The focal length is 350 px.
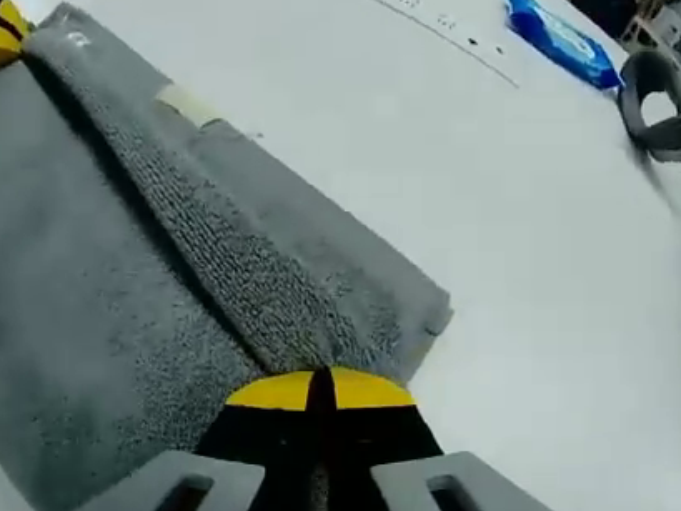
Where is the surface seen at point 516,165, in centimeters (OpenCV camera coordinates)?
(12.1, -5.7, 21.2)

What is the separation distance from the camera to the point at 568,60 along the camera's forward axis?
1.012ft

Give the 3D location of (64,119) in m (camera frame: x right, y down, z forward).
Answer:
(-0.140, -0.066, 0.128)

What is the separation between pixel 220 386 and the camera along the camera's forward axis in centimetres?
11.1

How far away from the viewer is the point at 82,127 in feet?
0.425

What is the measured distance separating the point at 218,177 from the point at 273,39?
0.130 m

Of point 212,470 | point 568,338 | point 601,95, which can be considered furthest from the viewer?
point 601,95

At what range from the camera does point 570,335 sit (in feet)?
0.569

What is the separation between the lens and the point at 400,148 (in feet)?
0.616

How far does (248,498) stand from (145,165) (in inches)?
4.93

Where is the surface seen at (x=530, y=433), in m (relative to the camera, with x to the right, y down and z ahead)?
(0.098, 0.094, 0.146)

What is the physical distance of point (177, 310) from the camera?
0.117 meters

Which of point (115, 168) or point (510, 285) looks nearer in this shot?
point (115, 168)

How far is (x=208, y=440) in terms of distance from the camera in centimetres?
6.9

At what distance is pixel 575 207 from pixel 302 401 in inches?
9.19

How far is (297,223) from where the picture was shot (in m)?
0.137

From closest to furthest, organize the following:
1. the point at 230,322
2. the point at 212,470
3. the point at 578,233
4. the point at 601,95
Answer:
1. the point at 212,470
2. the point at 230,322
3. the point at 578,233
4. the point at 601,95

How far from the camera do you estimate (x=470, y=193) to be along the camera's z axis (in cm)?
19.0

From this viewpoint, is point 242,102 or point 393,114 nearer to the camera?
point 242,102

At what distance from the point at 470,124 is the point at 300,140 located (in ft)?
0.395

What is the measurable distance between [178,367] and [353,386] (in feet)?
0.199

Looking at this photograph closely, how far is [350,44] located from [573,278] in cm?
21.9

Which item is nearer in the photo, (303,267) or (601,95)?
(303,267)
